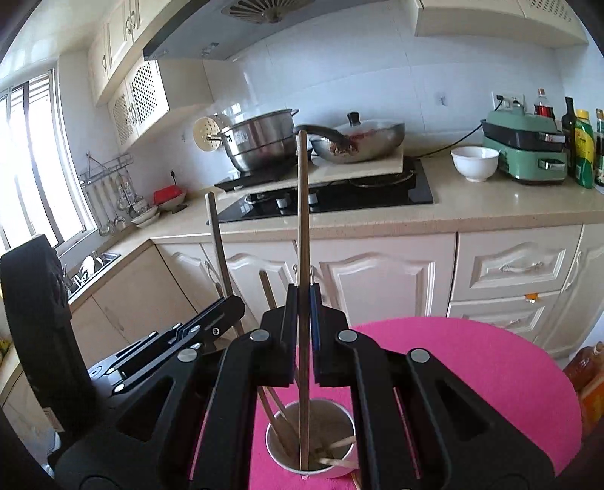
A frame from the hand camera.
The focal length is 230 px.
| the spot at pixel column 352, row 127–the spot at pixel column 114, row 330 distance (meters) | 1.26 |
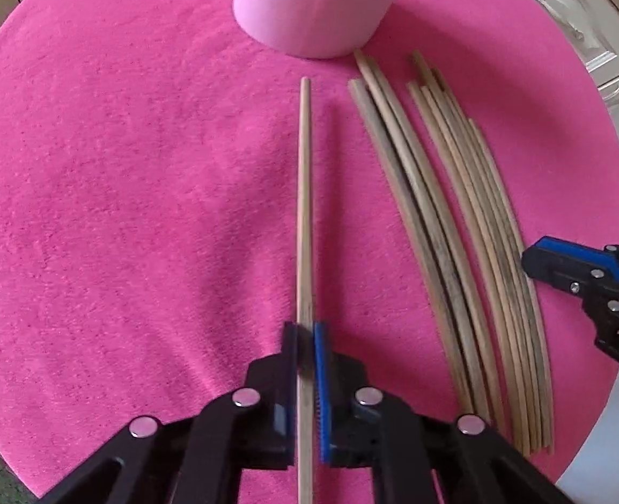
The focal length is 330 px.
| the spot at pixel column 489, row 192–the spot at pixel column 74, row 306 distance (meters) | 0.21 |
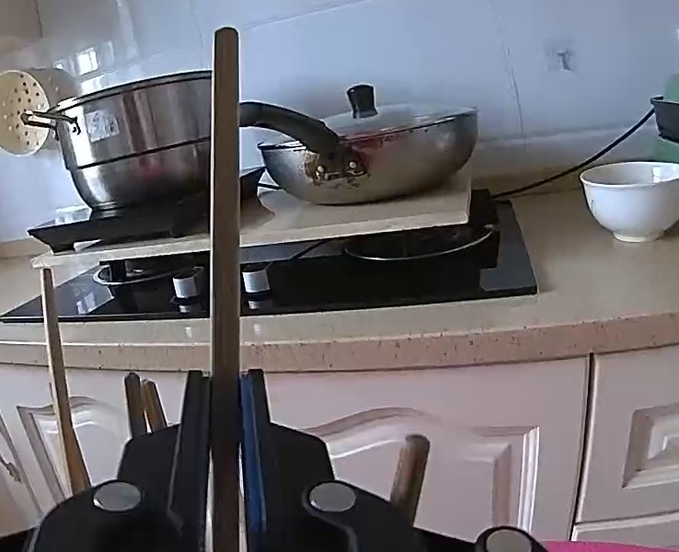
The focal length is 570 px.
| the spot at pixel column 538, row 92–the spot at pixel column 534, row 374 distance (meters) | 0.63 |
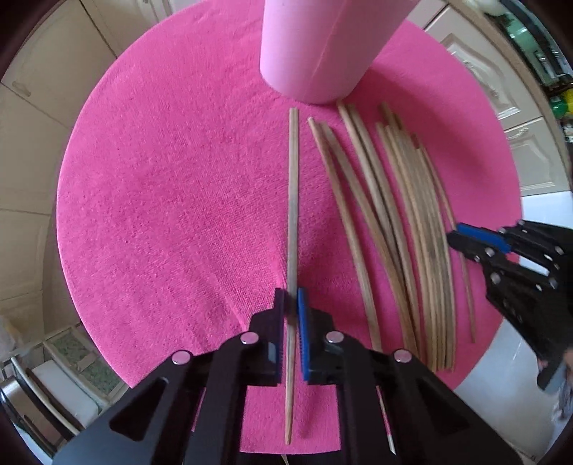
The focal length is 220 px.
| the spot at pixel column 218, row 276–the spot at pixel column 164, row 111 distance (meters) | 0.12 |
